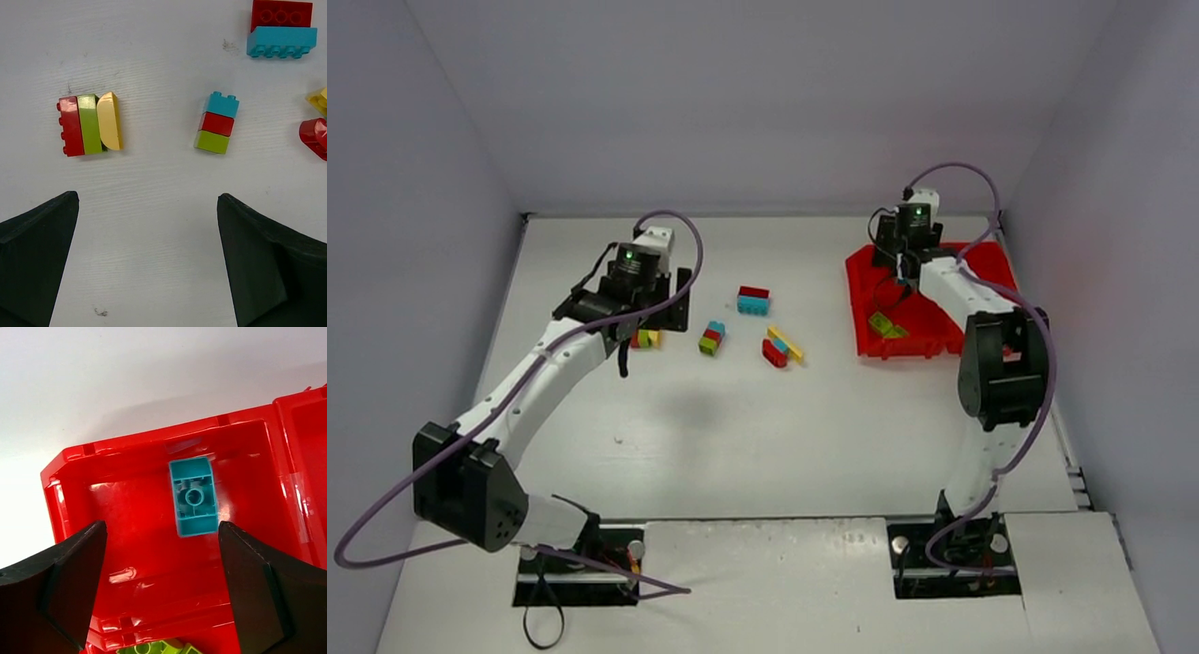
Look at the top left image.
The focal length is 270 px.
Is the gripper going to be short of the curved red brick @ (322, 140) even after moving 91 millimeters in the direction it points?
yes
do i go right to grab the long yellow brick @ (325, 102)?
yes
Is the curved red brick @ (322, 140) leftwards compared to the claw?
no
